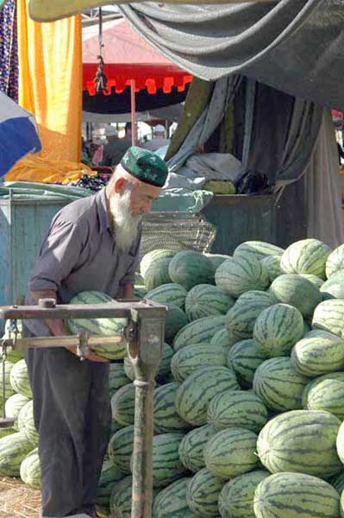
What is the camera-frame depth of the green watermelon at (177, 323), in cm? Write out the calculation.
Edge pixels: (174, 304), (169, 343)
True size across the line of sight ≈ 22.5 cm
Size in the image = √((174 − 169)² + (343 − 304)²) = 39 px
Focal length ≈ 1520 px
Depth = focal length × true size / size in the image = 1520 × 22.5 / 39 = 876.9 cm
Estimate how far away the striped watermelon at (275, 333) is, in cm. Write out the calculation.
Edge pixels: (278, 303), (278, 356)
True size across the line of sight ≈ 26.4 cm
Size in the image = 356 − 303 = 53 px
Depth = focal length × true size / size in the image = 1520 × 26.4 / 53 = 757.1 cm
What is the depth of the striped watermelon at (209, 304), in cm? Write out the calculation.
Edge pixels: (185, 302), (234, 302)
True size across the line of sight ≈ 27.9 cm
Size in the image = 234 − 185 = 49 px
Depth = focal length × true size / size in the image = 1520 × 27.9 / 49 = 865.5 cm
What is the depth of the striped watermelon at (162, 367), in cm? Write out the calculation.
Edge pixels: (124, 372), (173, 353)
True size across the line of sight ≈ 29.0 cm
Size in the image = √((173 − 124)² + (372 − 353)²) = 53 px
Depth = focal length × true size / size in the image = 1520 × 29.0 / 53 = 831.7 cm
